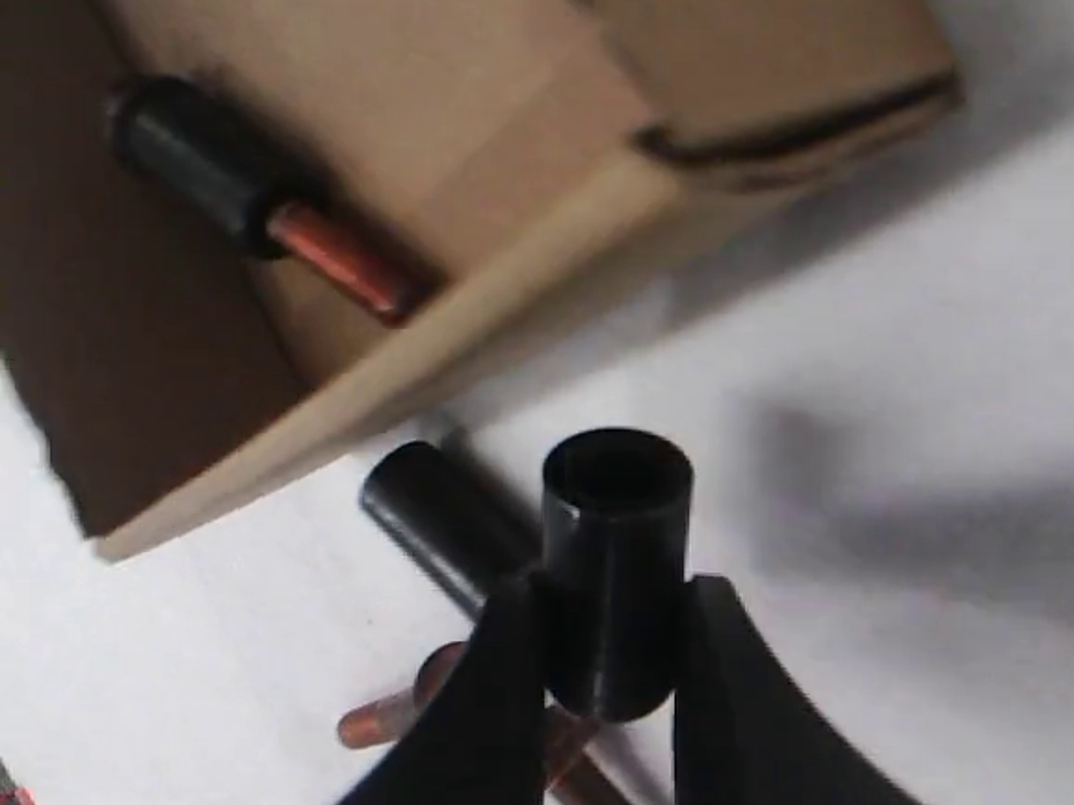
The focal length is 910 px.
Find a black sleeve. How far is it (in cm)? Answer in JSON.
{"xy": [617, 517], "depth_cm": 9.9}
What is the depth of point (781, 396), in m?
0.130
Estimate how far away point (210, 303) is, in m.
0.186
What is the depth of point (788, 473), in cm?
13.4
